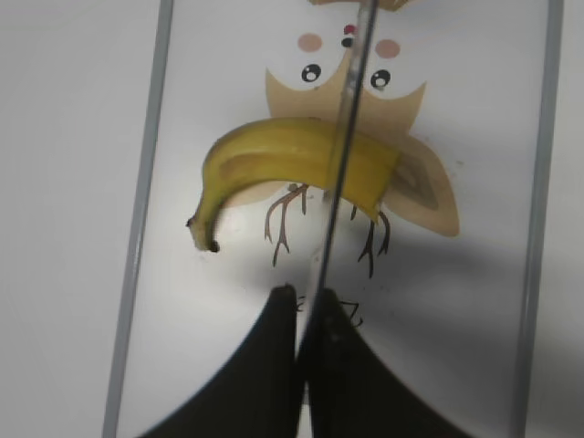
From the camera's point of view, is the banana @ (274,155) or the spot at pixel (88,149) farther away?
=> the spot at pixel (88,149)
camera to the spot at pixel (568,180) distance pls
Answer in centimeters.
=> About 24.3 centimetres from the camera.
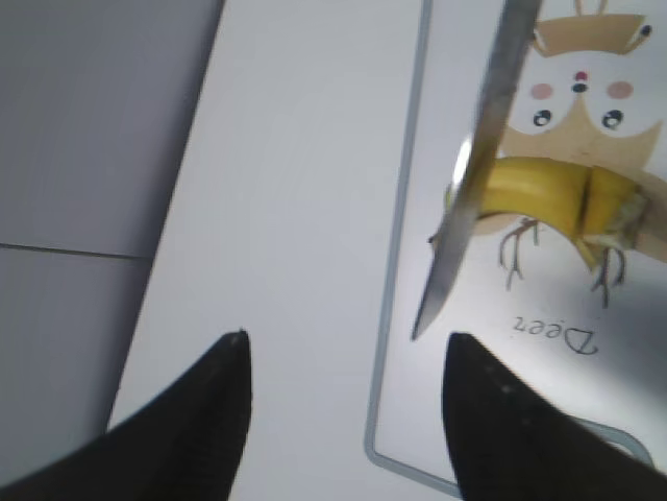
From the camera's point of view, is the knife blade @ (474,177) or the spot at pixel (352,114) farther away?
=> the spot at pixel (352,114)
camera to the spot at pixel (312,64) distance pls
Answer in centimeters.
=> About 43.2 centimetres from the camera.
